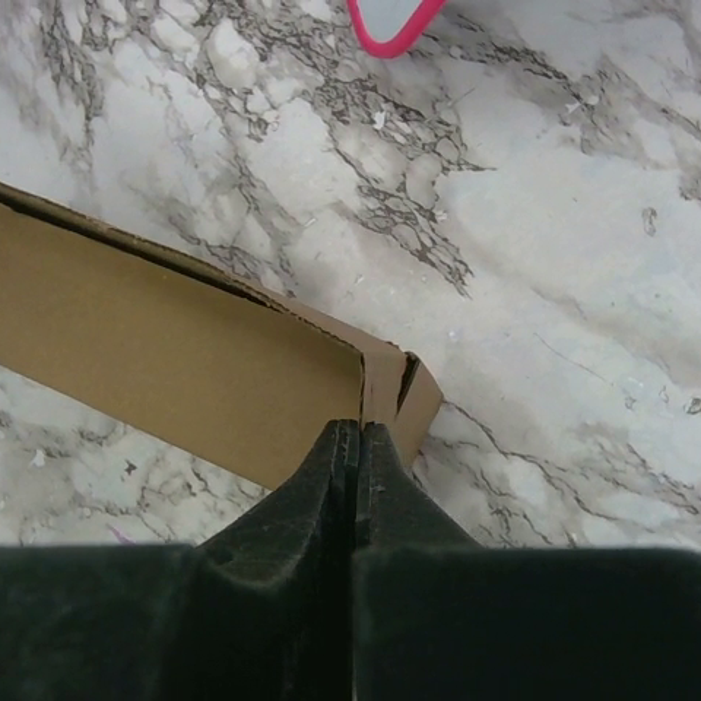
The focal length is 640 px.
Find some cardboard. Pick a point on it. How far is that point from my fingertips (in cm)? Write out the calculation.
Where the fingertips would meet: pixel (363, 435), depth ≈ 14.9 cm
Cardboard: pixel (197, 357), depth ≈ 18.5 cm
Forward = object depth - fingertip depth = 18.5 - 14.9 = 3.6 cm
Right of the fingertips ≈ -5.0 cm
Down from the fingertips ≈ -1.8 cm
Distance = √(forward² + right² + down²) = √(3.6² + (-5.0)² + (-1.8)²) = 6.4 cm
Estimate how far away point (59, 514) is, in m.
0.287
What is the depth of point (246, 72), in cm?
30.6
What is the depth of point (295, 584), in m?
0.048
